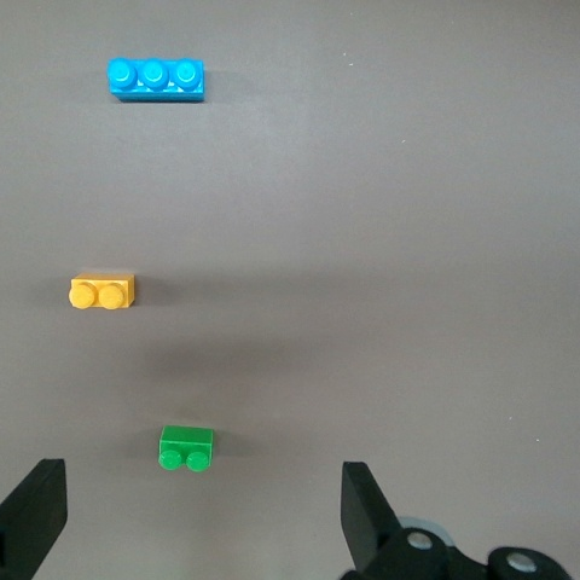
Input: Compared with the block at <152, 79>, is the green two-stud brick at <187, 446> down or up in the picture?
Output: down
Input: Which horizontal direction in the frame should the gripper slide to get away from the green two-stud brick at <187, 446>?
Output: right
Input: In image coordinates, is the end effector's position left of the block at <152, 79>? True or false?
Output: False
